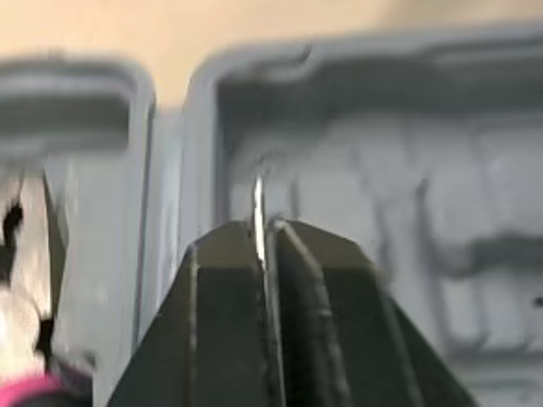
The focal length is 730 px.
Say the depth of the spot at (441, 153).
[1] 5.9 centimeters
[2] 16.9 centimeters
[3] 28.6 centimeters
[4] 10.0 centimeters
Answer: [2] 16.9 centimeters
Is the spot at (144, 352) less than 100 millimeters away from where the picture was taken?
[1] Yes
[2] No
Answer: [1] Yes
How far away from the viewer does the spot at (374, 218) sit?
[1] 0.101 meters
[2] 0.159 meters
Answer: [2] 0.159 meters
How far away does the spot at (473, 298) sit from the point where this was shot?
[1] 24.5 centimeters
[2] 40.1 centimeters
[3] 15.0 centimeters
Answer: [3] 15.0 centimeters
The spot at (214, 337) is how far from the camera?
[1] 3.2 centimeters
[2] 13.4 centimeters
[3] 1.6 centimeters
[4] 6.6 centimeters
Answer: [4] 6.6 centimeters
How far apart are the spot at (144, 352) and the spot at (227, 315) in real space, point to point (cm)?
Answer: 0.9 centimeters
